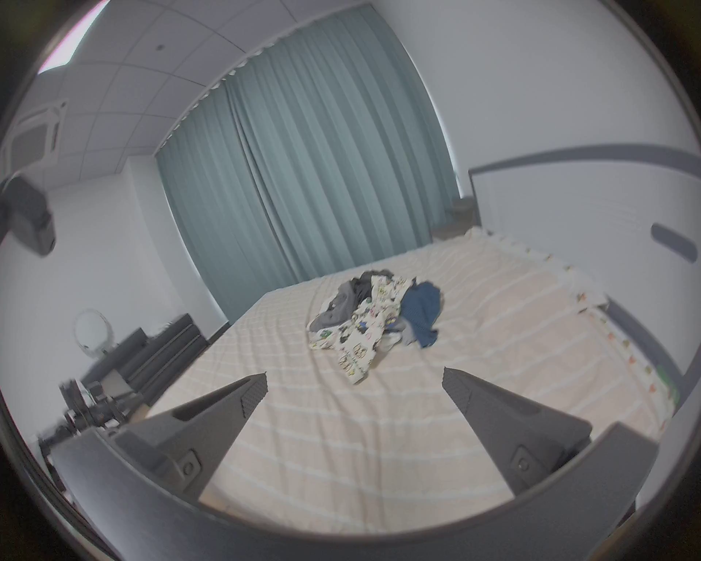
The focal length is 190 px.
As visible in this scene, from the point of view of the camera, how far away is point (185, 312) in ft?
6.736

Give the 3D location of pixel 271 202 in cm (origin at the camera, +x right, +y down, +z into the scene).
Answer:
(-76.9, -77.4, 170.5)

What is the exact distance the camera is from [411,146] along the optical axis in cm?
132.6

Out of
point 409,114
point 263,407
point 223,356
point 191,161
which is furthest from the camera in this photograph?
point 191,161

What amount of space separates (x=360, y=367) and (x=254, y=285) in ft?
6.790

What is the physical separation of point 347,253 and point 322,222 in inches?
14.45

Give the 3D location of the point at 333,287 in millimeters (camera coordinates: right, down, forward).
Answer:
(-105, 49, 1247)

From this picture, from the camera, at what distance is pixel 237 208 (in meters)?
1.775

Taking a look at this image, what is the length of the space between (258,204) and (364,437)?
200.5cm

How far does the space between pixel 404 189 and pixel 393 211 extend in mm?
212

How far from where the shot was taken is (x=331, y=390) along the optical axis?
491 millimetres

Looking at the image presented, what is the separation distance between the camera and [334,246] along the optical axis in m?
1.762

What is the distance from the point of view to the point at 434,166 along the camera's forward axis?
137.7 cm

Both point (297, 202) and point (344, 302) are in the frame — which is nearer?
point (344, 302)

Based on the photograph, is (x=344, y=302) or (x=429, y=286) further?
(x=344, y=302)

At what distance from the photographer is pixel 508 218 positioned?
774mm

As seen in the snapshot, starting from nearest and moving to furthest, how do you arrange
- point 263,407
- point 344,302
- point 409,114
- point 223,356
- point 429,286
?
point 263,407, point 429,286, point 344,302, point 223,356, point 409,114

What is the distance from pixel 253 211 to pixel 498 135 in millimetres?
2051

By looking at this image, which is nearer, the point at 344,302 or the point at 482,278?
the point at 482,278

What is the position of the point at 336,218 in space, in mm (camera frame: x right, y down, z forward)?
(-116, -558, 1654)

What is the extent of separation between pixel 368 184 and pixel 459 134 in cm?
80.7

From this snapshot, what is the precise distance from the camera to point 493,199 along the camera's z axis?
0.879m

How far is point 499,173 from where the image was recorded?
2.364ft
